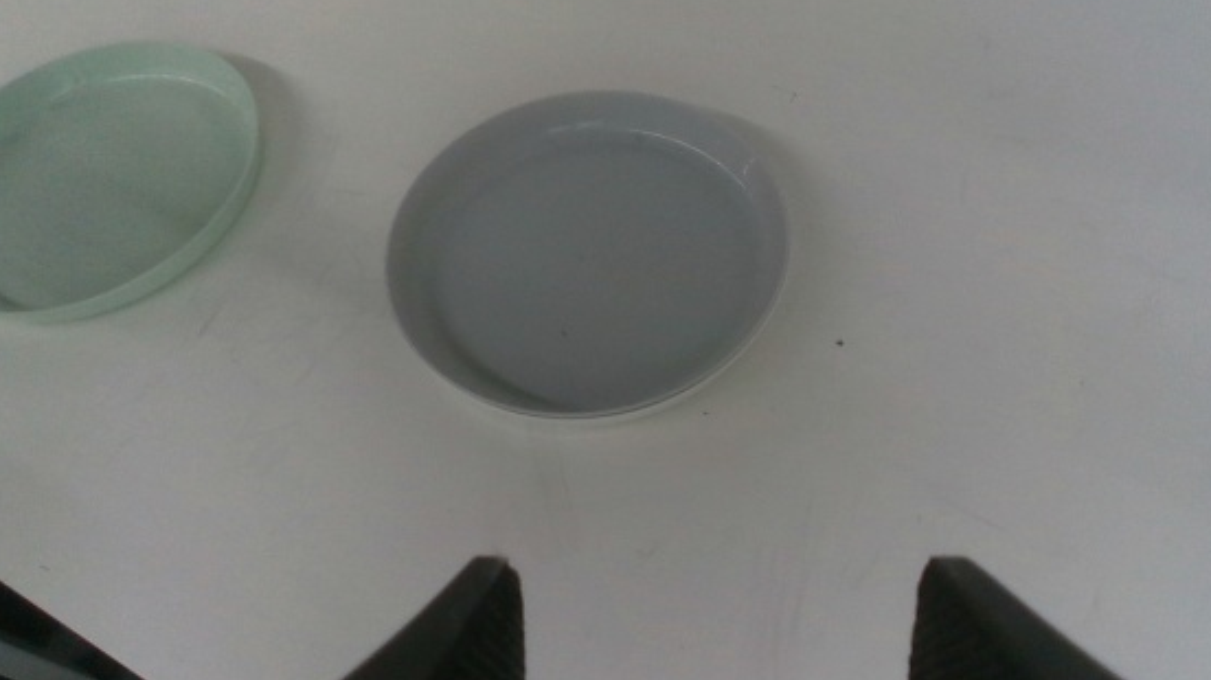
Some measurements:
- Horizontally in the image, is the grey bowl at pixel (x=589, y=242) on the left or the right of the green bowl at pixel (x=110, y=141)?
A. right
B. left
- A. right
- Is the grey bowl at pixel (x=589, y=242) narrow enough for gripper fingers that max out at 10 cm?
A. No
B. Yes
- A. No
